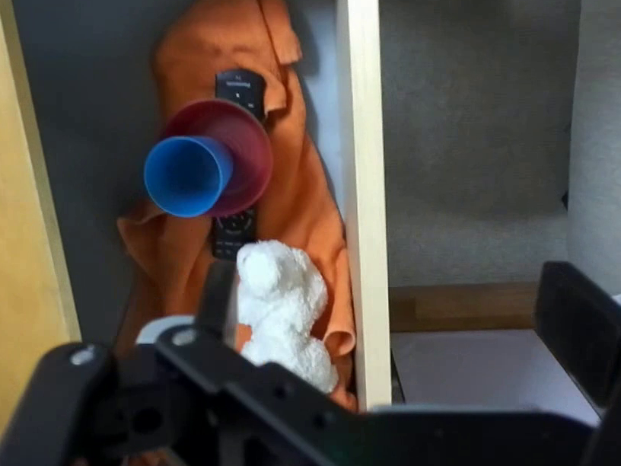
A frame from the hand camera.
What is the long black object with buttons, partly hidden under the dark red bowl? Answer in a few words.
A remote control
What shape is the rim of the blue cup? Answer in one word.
Round
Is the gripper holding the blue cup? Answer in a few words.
No, it isn't
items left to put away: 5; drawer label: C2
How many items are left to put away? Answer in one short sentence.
There are 5 items left to put away.
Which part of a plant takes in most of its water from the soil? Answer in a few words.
The roots
The dark red bowl located at [249, 145] closer than 40 in to the lens? (yes/no)
Yes
